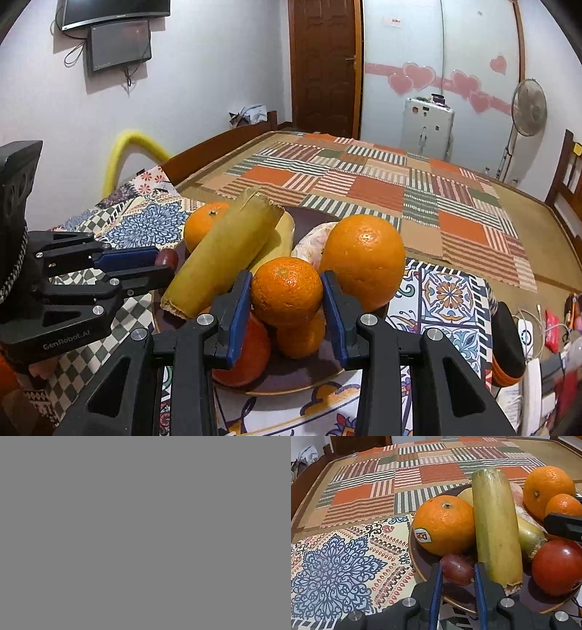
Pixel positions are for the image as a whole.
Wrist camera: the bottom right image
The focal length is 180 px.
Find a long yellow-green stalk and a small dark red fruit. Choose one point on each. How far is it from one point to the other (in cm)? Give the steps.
Long yellow-green stalk: pixel (497, 528), depth ≈ 13.1 cm
Small dark red fruit: pixel (458, 569), depth ≈ 11.9 cm
Gap in the image plane ≈ 4.1 cm
Depth gap = 13.1 - 11.9 = 1.2 cm
Distance = √(gap in the image plane² + depth gap²) = √(4.1² + 1.2²) = 4.3 cm
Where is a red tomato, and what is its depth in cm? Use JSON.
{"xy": [560, 567], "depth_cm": 11.2}
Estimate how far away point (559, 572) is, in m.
0.111
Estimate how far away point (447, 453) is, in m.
0.928
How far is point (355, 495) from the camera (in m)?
0.619
